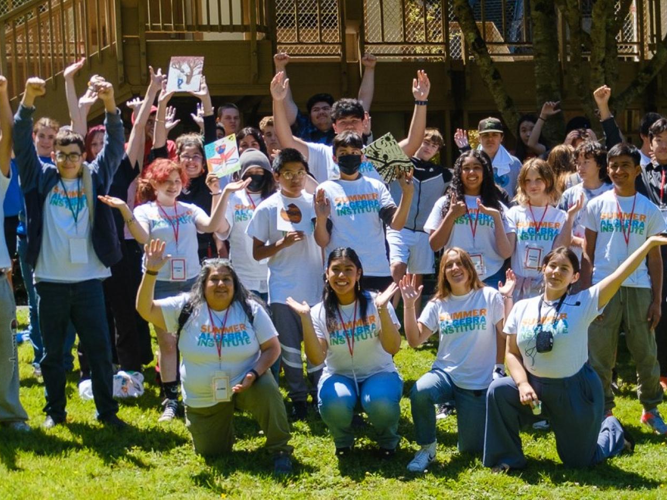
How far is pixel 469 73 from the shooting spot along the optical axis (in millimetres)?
13799

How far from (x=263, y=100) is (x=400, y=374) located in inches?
252

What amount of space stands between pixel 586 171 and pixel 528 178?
48 centimetres

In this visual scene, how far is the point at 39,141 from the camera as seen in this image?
8.43 m

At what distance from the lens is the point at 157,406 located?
761cm

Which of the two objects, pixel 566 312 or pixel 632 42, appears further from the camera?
pixel 632 42

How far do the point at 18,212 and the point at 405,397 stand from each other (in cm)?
316

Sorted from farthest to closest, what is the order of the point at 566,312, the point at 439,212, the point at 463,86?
1. the point at 463,86
2. the point at 439,212
3. the point at 566,312

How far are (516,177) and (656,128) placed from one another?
4.16ft

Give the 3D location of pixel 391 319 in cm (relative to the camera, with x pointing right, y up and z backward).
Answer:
(34, -40, -652)

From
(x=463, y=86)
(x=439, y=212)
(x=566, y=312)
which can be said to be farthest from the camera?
(x=463, y=86)

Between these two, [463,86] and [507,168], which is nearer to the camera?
[507,168]

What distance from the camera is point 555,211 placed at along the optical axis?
24.7 ft

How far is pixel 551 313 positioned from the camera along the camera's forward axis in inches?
248

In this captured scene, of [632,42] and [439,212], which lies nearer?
[439,212]

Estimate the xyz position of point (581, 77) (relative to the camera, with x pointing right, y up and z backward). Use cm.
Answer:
(255, 177, -1163)

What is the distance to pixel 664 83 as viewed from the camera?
14174 mm

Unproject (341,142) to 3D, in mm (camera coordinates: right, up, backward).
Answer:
(51, 698, -7328)

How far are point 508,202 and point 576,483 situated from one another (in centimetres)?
247

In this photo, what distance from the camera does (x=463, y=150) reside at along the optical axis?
882cm

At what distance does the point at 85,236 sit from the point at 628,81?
8.96 metres

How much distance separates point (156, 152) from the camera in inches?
343

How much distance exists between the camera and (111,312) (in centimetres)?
830
